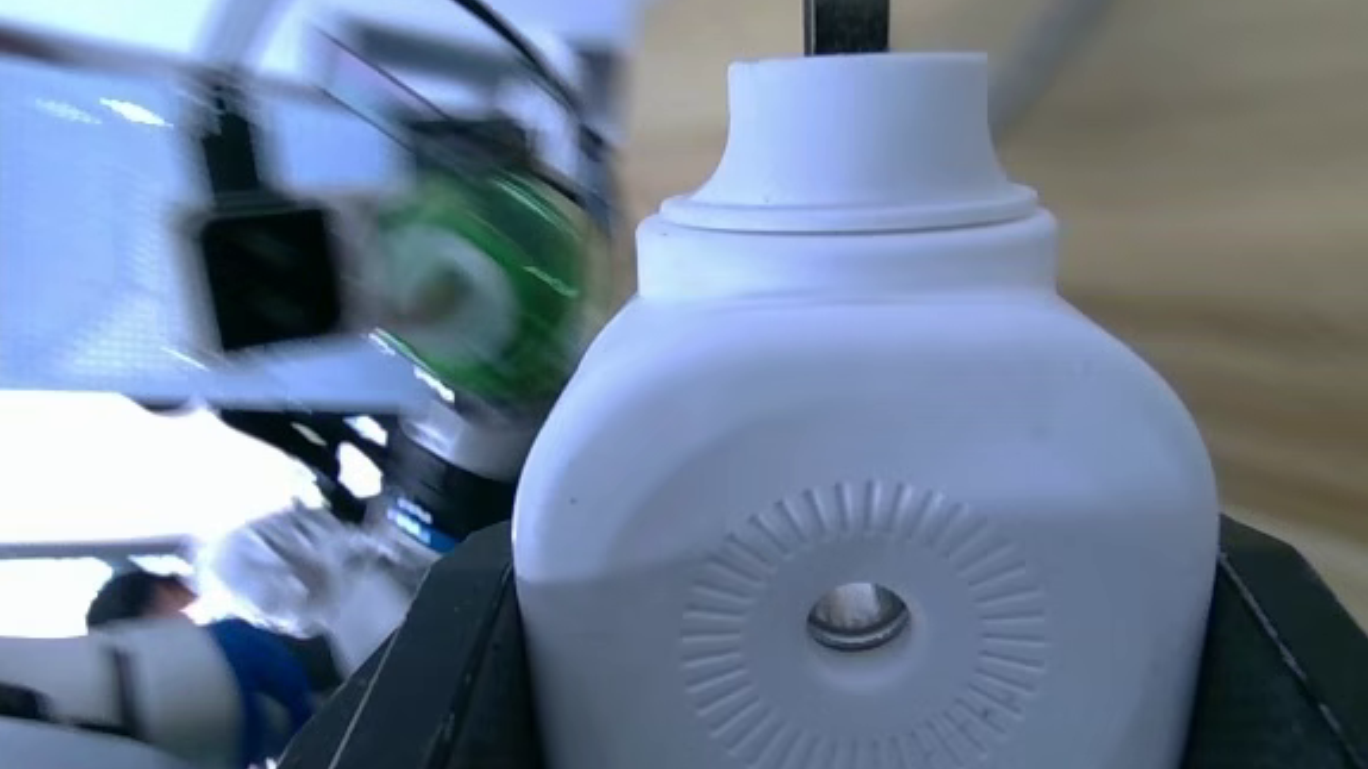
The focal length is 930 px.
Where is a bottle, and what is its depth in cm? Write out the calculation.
Pixel: (867, 524)
Edge pixels: (519, 485), (1214, 485)
Span in the image = 1214 − 519 = 695 px
Physical span ≈ 5.5 cm
Depth = focal length × physical span ÷ span in the image = 930 × 5.5 ÷ 695 = 7.4 cm
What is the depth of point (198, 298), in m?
0.24
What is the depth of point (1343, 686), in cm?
6.3
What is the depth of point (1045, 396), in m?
0.07
